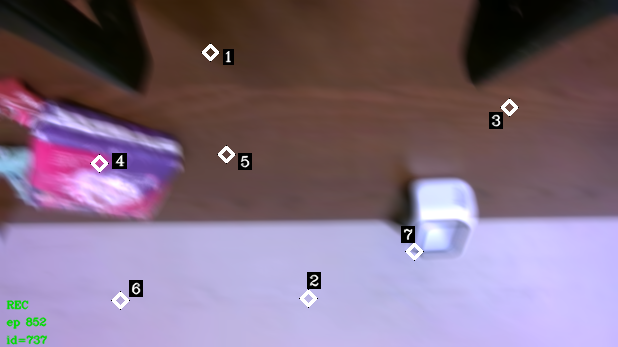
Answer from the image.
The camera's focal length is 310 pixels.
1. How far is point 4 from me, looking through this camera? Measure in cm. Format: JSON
{"estimate_cm": 31.8}
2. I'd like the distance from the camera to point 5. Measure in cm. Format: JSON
{"estimate_cm": 41.4}
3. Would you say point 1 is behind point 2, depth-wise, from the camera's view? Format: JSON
{"estimate": false}
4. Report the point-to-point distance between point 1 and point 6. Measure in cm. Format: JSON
{"estimate_cm": 46.9}
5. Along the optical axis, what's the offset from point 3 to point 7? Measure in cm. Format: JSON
{"estimate_cm": 15.4}
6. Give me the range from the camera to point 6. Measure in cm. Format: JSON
{"estimate_cm": 52.6}
